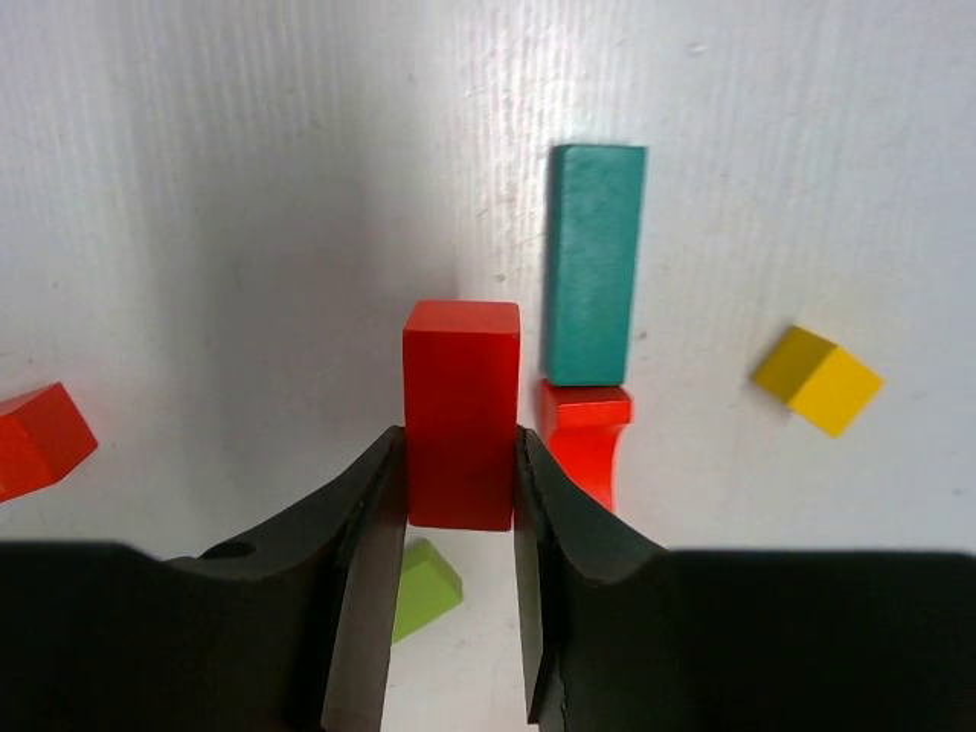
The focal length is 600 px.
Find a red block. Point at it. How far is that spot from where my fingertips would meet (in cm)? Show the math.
Where the fingertips would meet: at (463, 441), depth ≈ 14.9 cm
Red block: at (459, 343), depth ≈ 12.7 cm
Forward = object depth - fingertip depth = 12.7 - 14.9 = -2.2 cm
Right of the fingertips ≈ 0.0 cm
Down from the fingertips ≈ -2.3 cm
Total distance = sqrt(forward^2 + right^2 + down^2) = sqrt((-2.2)^2 + 0.0^2 + (-2.3)^2) = 3.2 cm
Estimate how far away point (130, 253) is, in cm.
18.1
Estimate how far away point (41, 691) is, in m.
0.030
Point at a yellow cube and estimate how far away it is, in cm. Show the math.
Pixel: (809, 372)
Edge pixels: (775, 348), (859, 410)
Apparent size = sqrt((859 - 775)^2 + (410 - 348)^2) = 104 px
True size ≈ 3.4 cm
Distance from the camera = focal length * true size / apparent size = 600 * 3.4 / 104 = 19.6 cm
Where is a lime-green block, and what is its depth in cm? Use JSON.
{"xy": [432, 590], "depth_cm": 22.0}
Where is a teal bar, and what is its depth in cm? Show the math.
Pixel: (598, 179)
Edge pixels: (584, 385), (600, 145)
Apparent size = sqrt((600 - 584)^2 + (385 - 145)^2) = 241 px
True size ≈ 7.5 cm
Distance from the camera = focal length * true size / apparent size = 600 * 7.5 / 241 = 18.7 cm
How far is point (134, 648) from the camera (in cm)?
3.7
